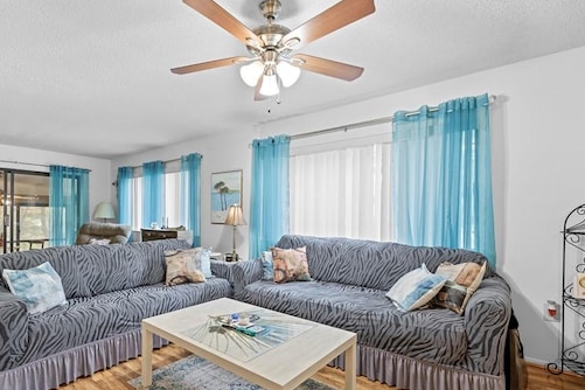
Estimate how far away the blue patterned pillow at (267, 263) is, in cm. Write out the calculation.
Edge pixels: (265, 250), (268, 280)
Real span ~ 31.1 cm
Span in the image = sqrt((268 - 265)**2 + (280 - 250)**2) = 30 px
Focal length ~ 320 px
Depth = focal length * real span / span in the image = 320 * 31.1 / 30 = 331.7 cm
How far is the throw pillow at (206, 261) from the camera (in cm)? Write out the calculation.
Edge pixels: (204, 248), (206, 279)
Real span ~ 32.5 cm
Span in the image = sqrt((206 - 204)**2 + (279 - 248)**2) = 31 px
Depth = focal length * real span / span in the image = 320 * 32.5 / 31 = 335.5 cm
